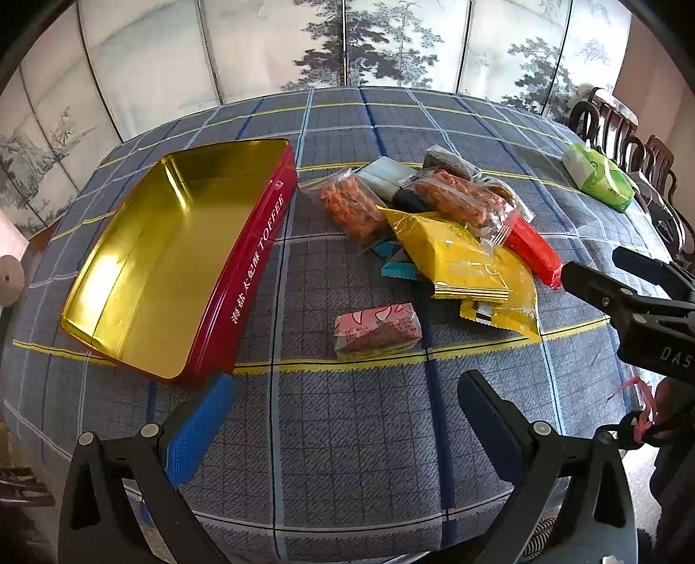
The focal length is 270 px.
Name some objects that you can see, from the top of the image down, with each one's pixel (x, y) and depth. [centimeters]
1. red snack packet: [523, 239]; 19.3 cm
2. yellow snack packet: [458, 266]; 15.3 cm
3. red gold box: [166, 292]; 19.9 cm
4. yellow snack packet: [519, 314]; 16.4 cm
5. pink wrapped snack: [393, 329]; 14.7 cm

